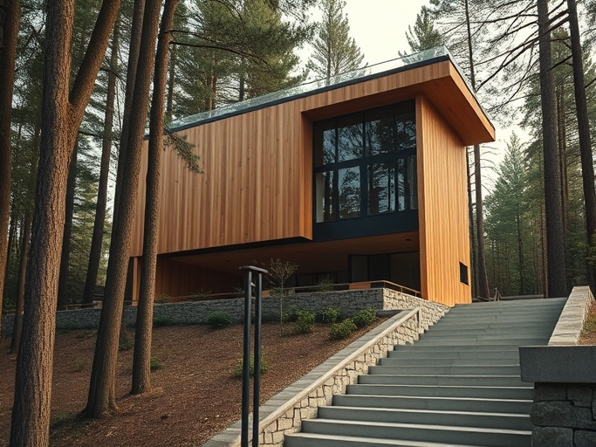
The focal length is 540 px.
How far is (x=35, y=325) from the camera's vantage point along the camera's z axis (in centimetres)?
586

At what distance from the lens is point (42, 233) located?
605 centimetres

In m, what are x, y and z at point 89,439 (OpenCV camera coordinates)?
(-2.82, 2.92, 7.36)

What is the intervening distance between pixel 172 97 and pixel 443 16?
40.7 ft

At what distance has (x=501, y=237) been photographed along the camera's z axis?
38.4 metres

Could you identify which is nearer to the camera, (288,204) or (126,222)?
(126,222)

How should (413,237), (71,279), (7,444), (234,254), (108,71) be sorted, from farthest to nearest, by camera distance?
1. (71,279)
2. (234,254)
3. (413,237)
4. (108,71)
5. (7,444)

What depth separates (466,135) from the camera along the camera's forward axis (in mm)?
18622

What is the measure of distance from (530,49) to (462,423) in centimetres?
1542

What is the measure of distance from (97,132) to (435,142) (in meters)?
10.8

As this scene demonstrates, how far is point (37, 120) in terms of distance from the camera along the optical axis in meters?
11.2

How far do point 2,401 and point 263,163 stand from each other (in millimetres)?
9306

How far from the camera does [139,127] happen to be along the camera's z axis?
29.9 feet

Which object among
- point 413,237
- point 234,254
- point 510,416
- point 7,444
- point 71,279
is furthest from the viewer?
point 71,279

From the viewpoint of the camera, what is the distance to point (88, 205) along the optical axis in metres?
28.2

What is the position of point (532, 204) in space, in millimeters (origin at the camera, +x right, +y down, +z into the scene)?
(14827, -1185, 33603)

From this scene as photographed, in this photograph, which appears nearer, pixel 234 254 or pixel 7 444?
pixel 7 444

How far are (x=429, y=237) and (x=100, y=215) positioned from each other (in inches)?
471

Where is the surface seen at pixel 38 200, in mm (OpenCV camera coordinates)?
(-2924, -261, 6150)

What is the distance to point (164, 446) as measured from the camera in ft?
21.1

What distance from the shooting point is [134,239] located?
1892 centimetres

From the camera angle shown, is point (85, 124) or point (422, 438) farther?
point (85, 124)

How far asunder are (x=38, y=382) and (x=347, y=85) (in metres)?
11.8
